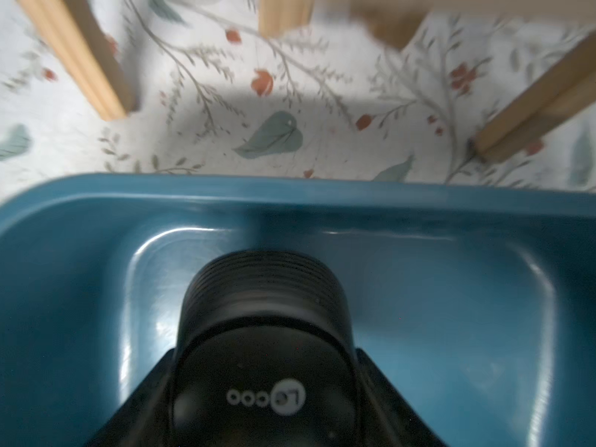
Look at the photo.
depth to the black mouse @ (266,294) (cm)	6.9
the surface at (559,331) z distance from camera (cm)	13.7
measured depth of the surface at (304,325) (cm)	6.7
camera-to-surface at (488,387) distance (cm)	14.1
